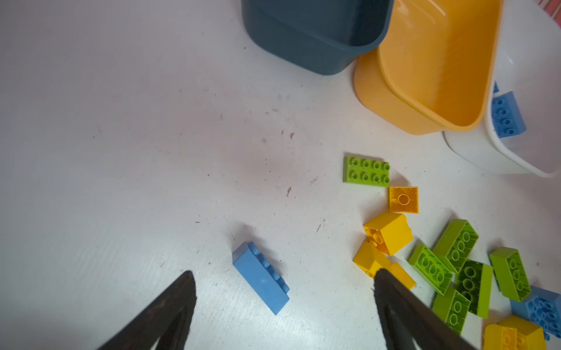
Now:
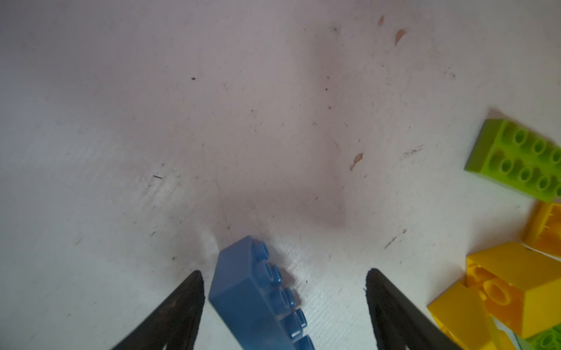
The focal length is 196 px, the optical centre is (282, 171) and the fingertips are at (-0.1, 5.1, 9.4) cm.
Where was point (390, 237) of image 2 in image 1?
[317, 225]
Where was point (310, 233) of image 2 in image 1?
[275, 232]
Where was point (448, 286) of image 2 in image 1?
[360, 245]
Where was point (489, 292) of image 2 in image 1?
[377, 240]
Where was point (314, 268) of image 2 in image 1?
[282, 251]
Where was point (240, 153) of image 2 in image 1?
[233, 201]
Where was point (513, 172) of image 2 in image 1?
[360, 178]
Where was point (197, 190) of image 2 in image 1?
[217, 224]
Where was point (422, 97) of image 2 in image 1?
[310, 156]
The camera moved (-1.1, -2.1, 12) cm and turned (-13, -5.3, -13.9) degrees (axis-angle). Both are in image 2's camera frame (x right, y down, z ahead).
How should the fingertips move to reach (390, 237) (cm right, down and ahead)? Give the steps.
In image 1: (317, 225)
Lens distortion: small
Without the rotation = (317, 225) rotated by (13, 5.3, 13.9) degrees = (326, 189)
Parallax in x = 326 - 390 = -64 px
Pixels from centre = 326 - 282 = 44 px
Depth = (focal length · move right - pixels from centre · move ahead) / parallax = (196 · (-1.1) - 44 · 12) / (-64) = (-215.6 - 528) / (-64) = -743.6 / (-64) = 11.6 cm
Right of the camera ≈ 6.4 cm
Down from the camera ≈ 3.7 cm
Offset = (right, down, depth) - fingertips = (6.4, 3.7, 11.6) - (-0.1, 5.1, 9.4) = (6.5, -1.4, 2.2) cm
Would the fingertips close on that exact spot? no
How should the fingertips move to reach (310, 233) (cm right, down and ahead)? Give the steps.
In image 1: (275, 232)
Lens distortion: small, but non-square pixels can throw off triangulation
Depth by eye ≈ 11.4 cm
Right of the camera ≈ 1.6 cm
Down from the camera ≈ 3.4 cm
Offset = (right, down, depth) - fingertips = (1.6, 3.4, 11.4) - (-0.1, 5.1, 9.4) = (1.7, -1.7, 2.0) cm
Would the fingertips close on that exact spot? no
